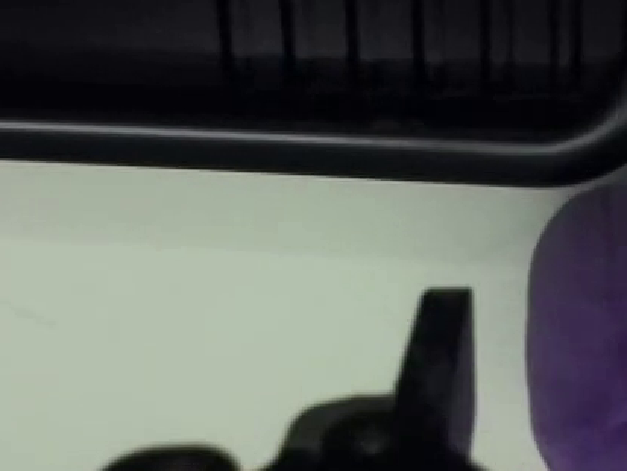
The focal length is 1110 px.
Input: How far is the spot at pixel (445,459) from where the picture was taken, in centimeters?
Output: The spot at pixel (445,459) sits about 11.3 cm away.
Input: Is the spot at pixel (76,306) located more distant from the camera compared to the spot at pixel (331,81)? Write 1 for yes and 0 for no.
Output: 1
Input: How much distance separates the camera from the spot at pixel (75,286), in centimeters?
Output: 34.1 cm from the camera.
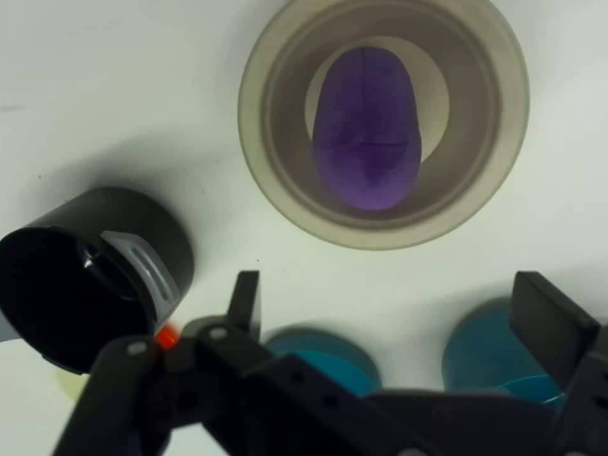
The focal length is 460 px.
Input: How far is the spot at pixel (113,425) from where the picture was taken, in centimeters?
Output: The spot at pixel (113,425) sits about 8.4 cm away.
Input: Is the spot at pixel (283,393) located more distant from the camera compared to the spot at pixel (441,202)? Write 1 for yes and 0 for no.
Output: 0
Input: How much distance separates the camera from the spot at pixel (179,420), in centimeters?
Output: 11.6 cm from the camera.
